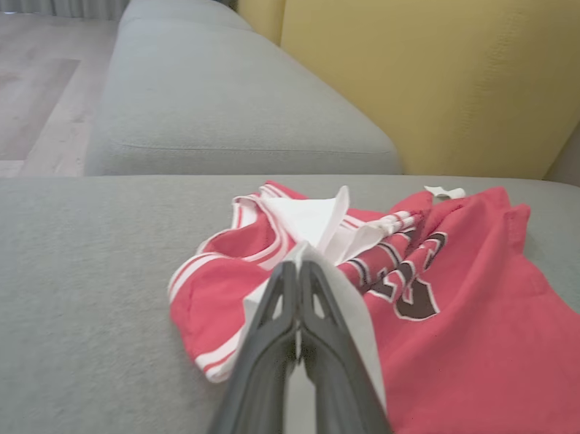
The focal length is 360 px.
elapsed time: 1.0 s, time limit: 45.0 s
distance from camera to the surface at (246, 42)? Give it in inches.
47in or so.

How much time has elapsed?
1.0 s

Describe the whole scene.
A crumpled red garment with white trim and dark lettering lies on a grey upholstered surface, with gripper fingers reaching over it and a white piece of fabric. Behind it are another grey cushioned section and a large mustard yellow cushion. A pale wood-look floor is visible at the upper left.

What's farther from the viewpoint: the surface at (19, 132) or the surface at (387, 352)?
The surface at (19, 132).

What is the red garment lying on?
A grey sofa seat

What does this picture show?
A gripper is positioned over a crumpled red and white garment on a grey sofa with a yellow cushion behind.

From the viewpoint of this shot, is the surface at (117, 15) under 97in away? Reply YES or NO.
NO

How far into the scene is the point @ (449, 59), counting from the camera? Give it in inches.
25in from the camera.

